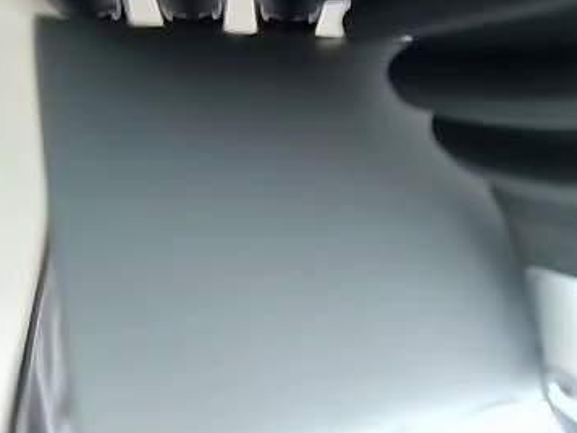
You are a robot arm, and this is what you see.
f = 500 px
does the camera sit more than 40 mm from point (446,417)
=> yes
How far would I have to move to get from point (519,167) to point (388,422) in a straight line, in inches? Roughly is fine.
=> Approximately 2 in.
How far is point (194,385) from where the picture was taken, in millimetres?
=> Maybe 75 mm.
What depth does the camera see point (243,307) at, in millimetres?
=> Its depth is about 78 mm.
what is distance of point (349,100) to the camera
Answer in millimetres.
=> Close to 90 mm.
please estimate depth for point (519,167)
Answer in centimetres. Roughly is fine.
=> It's about 6 cm away.
